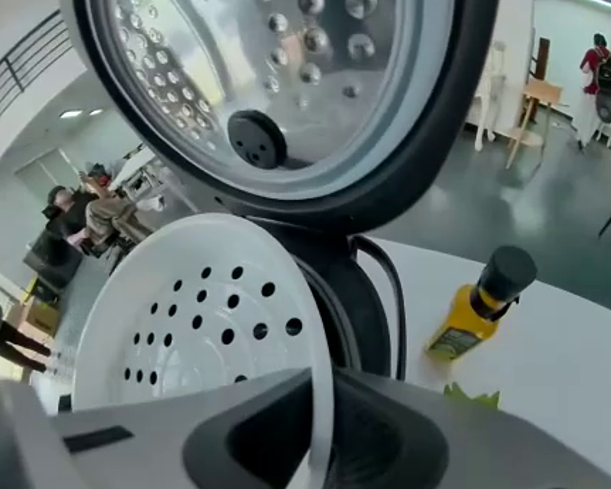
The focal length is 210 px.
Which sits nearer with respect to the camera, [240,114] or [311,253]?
[240,114]

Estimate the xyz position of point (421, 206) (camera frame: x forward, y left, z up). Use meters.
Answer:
(1.452, -0.857, 0.300)

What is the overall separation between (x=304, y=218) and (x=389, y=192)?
7.2cm

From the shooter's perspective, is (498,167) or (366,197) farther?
(498,167)

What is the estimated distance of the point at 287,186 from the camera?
0.512 ft

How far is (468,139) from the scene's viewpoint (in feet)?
6.129

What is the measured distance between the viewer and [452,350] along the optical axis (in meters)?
0.194

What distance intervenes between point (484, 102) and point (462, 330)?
2.406 meters

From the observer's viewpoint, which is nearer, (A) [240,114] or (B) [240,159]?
(A) [240,114]

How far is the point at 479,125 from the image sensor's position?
1.578 meters

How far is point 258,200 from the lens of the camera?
180 mm

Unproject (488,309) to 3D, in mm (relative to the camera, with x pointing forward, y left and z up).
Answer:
(128, -143, -49)

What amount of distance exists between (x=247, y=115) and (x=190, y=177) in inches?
4.01

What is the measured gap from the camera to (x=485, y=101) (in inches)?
54.76

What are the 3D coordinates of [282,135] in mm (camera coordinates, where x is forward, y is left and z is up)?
(134, 16, 71)

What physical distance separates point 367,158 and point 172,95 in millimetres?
165

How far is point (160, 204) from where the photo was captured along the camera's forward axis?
1.633 m

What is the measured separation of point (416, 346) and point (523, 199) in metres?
1.919

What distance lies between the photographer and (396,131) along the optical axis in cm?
8.8

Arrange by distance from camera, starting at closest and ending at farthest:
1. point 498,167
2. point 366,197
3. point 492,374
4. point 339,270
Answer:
point 366,197
point 339,270
point 492,374
point 498,167

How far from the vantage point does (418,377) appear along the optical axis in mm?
238

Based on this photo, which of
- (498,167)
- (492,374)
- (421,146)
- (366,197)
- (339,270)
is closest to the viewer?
(421,146)

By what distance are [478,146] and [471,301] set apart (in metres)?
2.466
